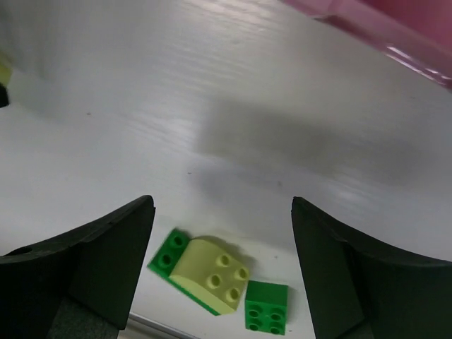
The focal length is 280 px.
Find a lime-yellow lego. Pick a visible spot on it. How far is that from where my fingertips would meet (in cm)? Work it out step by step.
Where the fingertips would meet: pixel (221, 203), depth ≈ 14.9 cm
Lime-yellow lego: pixel (206, 271), depth ≈ 18.5 cm
Forward = object depth - fingertip depth = 18.5 - 14.9 = 3.6 cm
Right of the fingertips ≈ -1.1 cm
Down from the fingertips ≈ 5.0 cm
Total distance = √(forward² + right² + down²) = √(3.6² + (-1.1)² + 5.0²) = 6.3 cm
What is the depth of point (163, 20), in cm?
14.5
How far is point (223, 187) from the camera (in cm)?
18.4
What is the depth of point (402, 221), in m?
0.168
